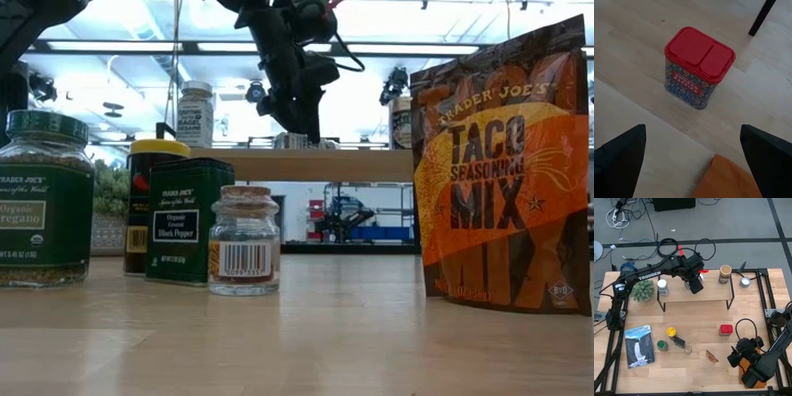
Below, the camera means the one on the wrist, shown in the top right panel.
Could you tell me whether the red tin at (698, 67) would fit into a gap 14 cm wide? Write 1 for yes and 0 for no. 1
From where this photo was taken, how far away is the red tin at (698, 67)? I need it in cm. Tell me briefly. The camera is separated from the red tin at (698, 67) by 17.9 cm.
